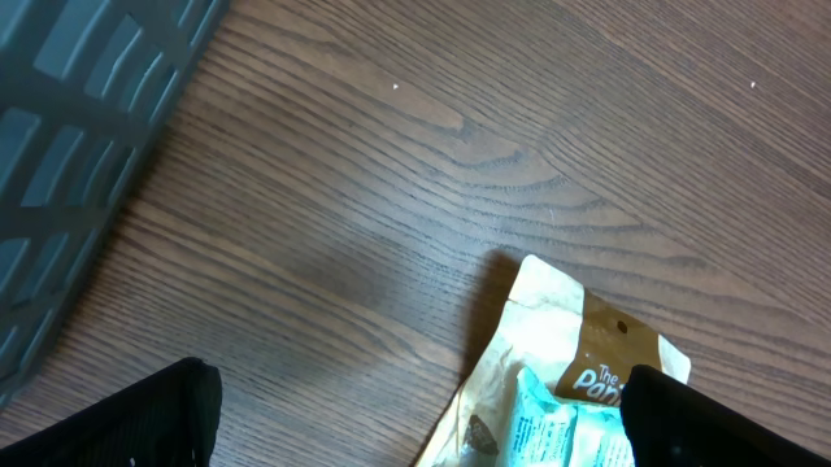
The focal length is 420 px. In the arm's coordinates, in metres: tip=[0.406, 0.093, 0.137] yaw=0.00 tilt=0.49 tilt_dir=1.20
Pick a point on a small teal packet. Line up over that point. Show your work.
Small teal packet: pixel (566, 433)
Where the gripper would land: (364, 291)
Offset right in the picture ≈ 0.100 m
Offset up in the picture ≈ -0.067 m
Picture right, in the arm's axes = (cos(yaw), sin(yaw)) = (cos(0.00), sin(0.00)) = (1.000, 0.000)
Picture up, in the arm's axes = (-sin(yaw), cos(yaw)) = (0.000, 1.000)
Move = offset right × picture right + offset up × picture up = 0.100 × (1.000, 0.000) + (-0.067) × (0.000, 1.000) = (0.100, -0.067) m
Goal = tip + move = (0.406, 0.093) + (0.100, -0.067) = (0.506, 0.026) m
Distance to move = √(0.100² + (-0.067)²) = 0.120 m
Lined up already (within 0.02 m)? 0.120 ≥ 0.02, so no
